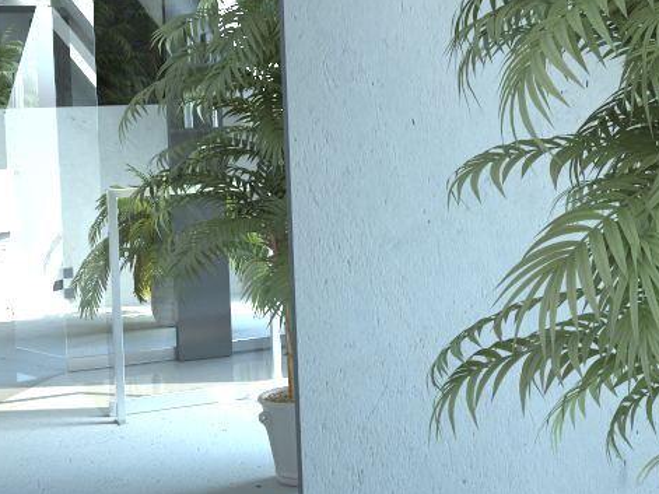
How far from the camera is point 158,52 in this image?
2540 millimetres

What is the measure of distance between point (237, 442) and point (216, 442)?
45mm

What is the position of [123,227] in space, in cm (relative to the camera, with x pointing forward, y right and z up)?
(255, -41, 4)

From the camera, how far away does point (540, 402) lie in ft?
9.51

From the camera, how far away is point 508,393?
2867 millimetres

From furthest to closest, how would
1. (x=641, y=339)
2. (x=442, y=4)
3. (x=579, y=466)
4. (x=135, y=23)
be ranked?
(x=579, y=466), (x=442, y=4), (x=135, y=23), (x=641, y=339)

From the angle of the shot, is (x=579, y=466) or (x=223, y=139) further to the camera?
(x=579, y=466)

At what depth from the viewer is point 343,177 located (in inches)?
106

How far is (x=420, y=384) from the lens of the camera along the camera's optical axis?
2.79m

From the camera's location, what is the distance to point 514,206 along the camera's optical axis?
2.83m

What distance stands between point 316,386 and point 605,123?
990 mm

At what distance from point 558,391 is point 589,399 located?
0.09 m

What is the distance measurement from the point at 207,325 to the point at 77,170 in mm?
416

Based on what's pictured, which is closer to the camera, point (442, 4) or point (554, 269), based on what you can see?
point (554, 269)

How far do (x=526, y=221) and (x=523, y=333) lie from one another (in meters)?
0.26

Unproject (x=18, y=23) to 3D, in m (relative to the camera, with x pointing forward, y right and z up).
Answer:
(2.44, -0.60, 0.43)

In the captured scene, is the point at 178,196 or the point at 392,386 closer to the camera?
the point at 178,196

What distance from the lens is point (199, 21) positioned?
8.41ft

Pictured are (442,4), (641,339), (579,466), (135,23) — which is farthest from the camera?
(579,466)

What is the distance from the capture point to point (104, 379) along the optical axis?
2559 millimetres

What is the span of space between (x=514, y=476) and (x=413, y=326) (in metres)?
0.44

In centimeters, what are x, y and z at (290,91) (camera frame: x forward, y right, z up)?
(263, -8, 33)

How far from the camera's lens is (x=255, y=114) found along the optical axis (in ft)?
8.60
